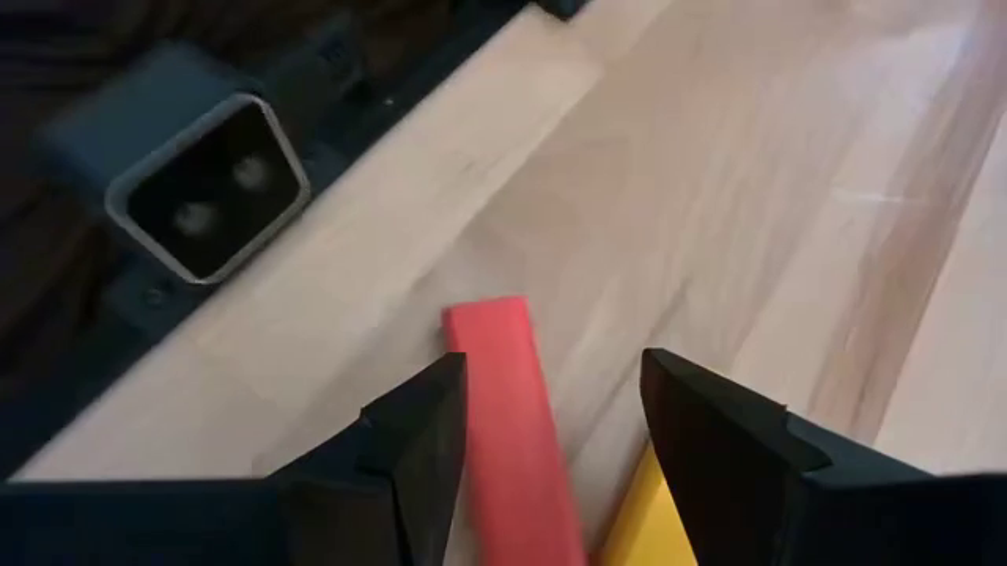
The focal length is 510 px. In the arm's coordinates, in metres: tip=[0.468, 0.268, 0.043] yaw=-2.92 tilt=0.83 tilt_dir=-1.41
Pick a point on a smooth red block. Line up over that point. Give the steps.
Smooth red block: at (515, 466)
Spot straight below the gripper: (546, 394)
Gap right in the picture ~ -0.008 m
Gap up in the picture ~ -0.017 m
Picture right, in the arm's axes = (cos(yaw), sin(yaw)) = (cos(-2.92), sin(-2.92)) = (-0.976, -0.220)
Picture up, in the arm's axes = (-sin(yaw), cos(yaw)) = (0.220, -0.976)
Move = gap right * picture right + gap up * picture up = -0.008 * (-0.976, -0.220) + (-0.017) * (0.220, -0.976) = (0.004, 0.018) m
Goal = tip + move = (0.468, 0.268) + (0.004, 0.018) = (0.472, 0.286) m
Length of the move = sqrt(0.004**2 + 0.018**2) = 0.018 m
Lined up before the move (within 0.02 m)? 0.018 < 0.02, so yes
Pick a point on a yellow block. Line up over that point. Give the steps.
Yellow block: at (649, 541)
Spot straight below the gripper: (546, 394)
Gap right in the picture ~ 0.023 m
Gap up in the picture ~ -0.033 m
Picture right, in the arm's axes = (cos(yaw), sin(yaw)) = (cos(-2.92), sin(-2.92)) = (-0.976, -0.220)
Picture up, in the arm's axes = (-sin(yaw), cos(yaw)) = (0.220, -0.976)
Move = gap right * picture right + gap up * picture up = 0.023 * (-0.976, -0.220) + (-0.033) * (0.220, -0.976) = (-0.030, 0.027) m
Goal = tip + move = (0.468, 0.268) + (-0.030, 0.027) = (0.438, 0.295) m
Length of the move = sqrt((-0.030)**2 + 0.027**2) = 0.040 m
Lined up before the move (within 0.02 m)? 0.040 >= 0.02, so no
